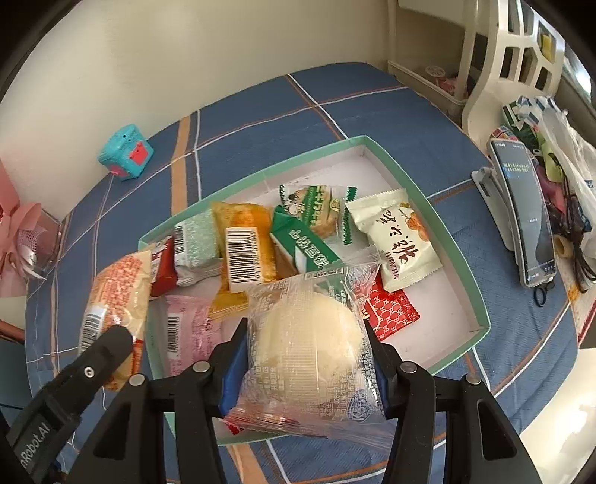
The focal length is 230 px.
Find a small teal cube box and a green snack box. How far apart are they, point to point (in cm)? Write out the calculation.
Small teal cube box: at (127, 152), depth ≈ 27.2 cm
Green snack box: at (303, 247), depth ≈ 15.8 cm
Difference across the image ≈ 34.8 cm
Depth difference = 27.2 - 15.8 = 11.4 cm
Total distance = √(difference across the image² + depth difference²) = √(34.8² + 11.4²) = 36.6 cm
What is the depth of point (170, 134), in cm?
34.7
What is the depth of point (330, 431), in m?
0.076
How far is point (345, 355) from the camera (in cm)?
7.8
